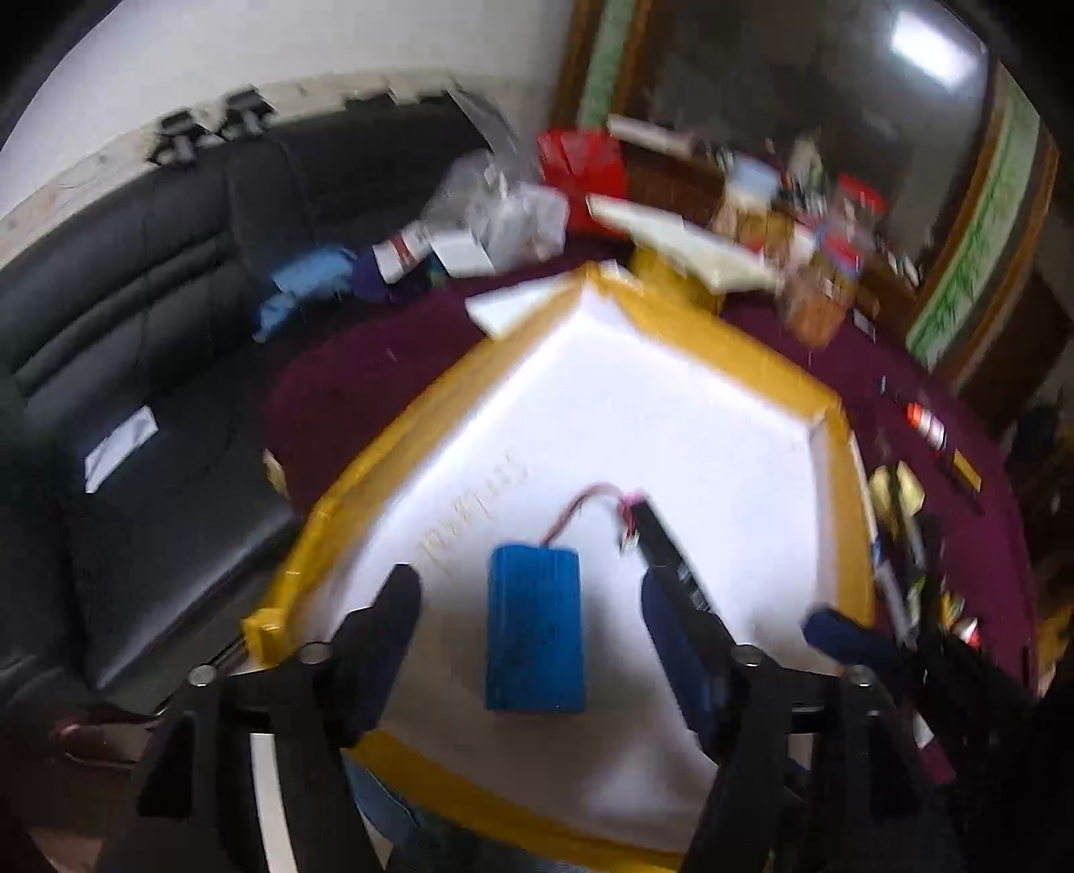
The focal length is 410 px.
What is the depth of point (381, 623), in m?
0.088
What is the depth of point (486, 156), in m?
1.012
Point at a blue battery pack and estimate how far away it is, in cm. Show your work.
Position in the image: (535, 628)
Edges: (486, 627), (582, 629)
Apparent size = √((582 − 486)² + (629 − 627)²) = 96 px
Actual size ≈ 3.5 cm
Distance = focal length × actual size ÷ apparent size = 410 × 3.5 ÷ 96 = 14.9 cm
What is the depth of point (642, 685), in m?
0.146
